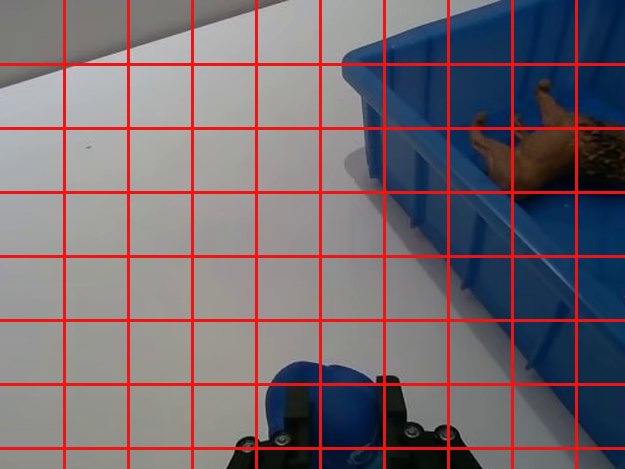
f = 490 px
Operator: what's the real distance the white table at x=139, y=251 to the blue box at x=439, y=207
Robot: 0.159 metres
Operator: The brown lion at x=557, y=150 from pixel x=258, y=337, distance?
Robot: 0.175 metres
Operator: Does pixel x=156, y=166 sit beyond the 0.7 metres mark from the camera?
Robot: no
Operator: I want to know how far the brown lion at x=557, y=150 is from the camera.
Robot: 0.247 metres
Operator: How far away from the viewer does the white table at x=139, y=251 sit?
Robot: 0.266 metres
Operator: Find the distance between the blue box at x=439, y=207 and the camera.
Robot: 0.218 metres
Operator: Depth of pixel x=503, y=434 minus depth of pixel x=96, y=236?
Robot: -0.092 metres
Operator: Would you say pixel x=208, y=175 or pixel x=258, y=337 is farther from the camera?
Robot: pixel x=208, y=175
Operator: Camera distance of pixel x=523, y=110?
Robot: 0.307 metres
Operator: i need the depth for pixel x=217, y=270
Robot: 0.252 metres
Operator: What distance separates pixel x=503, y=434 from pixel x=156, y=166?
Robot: 0.246 metres
